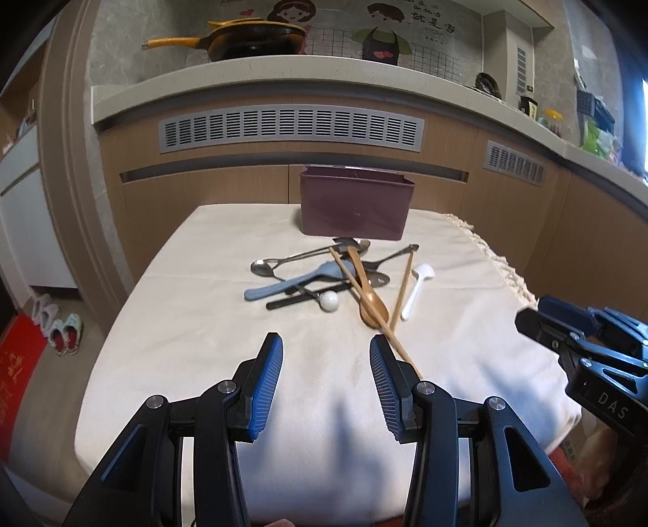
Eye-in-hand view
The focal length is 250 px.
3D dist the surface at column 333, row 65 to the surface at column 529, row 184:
0.628 m.
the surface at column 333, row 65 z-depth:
0.345 m.
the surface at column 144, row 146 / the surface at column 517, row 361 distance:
0.761 m.
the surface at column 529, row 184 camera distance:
0.518 m.
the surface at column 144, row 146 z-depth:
0.401 m.
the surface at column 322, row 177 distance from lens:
0.352 m.
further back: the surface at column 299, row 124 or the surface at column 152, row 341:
The surface at column 299, row 124.
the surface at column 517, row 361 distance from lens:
0.207 m.
